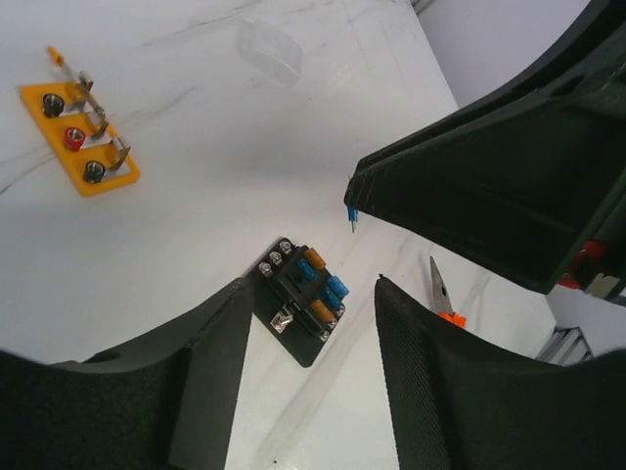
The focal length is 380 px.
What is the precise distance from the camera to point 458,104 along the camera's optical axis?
2.514ft

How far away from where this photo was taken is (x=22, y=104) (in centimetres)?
23.7

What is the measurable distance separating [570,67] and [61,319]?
264mm

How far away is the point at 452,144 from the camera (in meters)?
0.128

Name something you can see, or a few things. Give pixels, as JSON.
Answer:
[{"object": "clear plastic cover", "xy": [269, 51]}]

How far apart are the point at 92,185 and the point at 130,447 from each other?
0.218 metres

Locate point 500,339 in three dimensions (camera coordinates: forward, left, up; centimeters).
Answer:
(50.4, -24.8, -13.6)

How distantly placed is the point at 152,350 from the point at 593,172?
0.133 meters

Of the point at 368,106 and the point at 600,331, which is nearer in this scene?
the point at 368,106

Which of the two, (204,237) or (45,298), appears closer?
(45,298)

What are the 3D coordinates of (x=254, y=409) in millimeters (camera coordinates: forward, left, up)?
(260, 40, -118)

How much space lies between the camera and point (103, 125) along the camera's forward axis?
25.1 centimetres

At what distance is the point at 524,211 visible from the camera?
130mm

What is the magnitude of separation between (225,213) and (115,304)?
105 millimetres

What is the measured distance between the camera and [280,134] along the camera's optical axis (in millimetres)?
375

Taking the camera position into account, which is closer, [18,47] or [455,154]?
[455,154]

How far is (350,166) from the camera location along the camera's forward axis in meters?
0.429

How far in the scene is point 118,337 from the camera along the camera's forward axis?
0.735 feet
